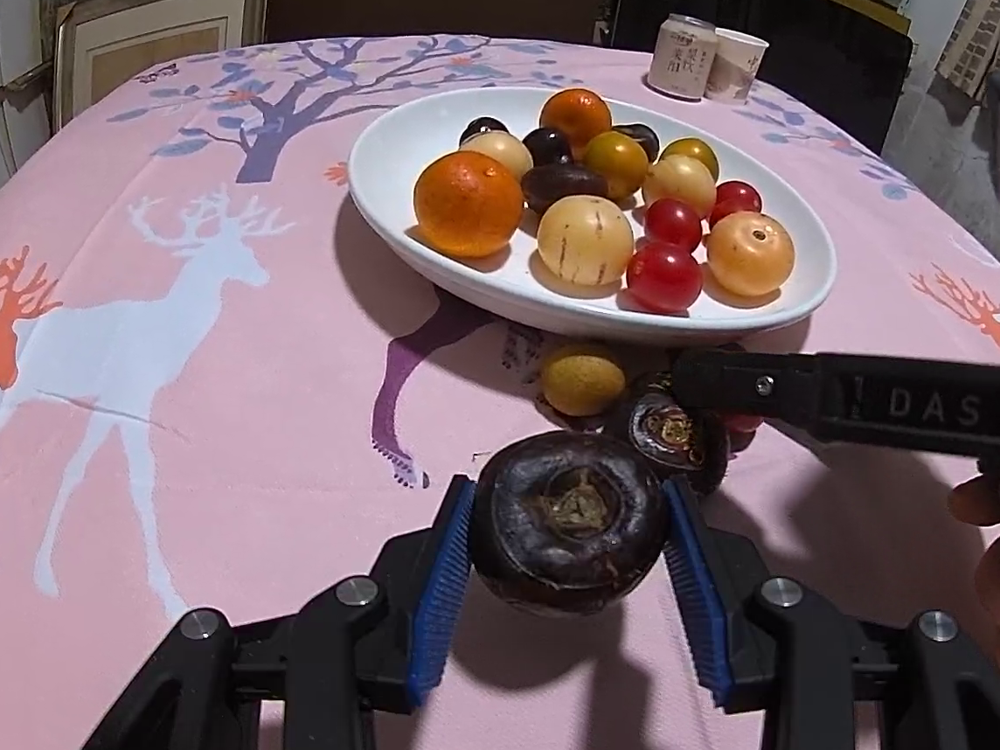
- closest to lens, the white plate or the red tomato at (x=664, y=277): The red tomato.
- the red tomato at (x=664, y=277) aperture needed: 3.1 cm.
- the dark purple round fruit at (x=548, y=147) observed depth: 27.7 cm.
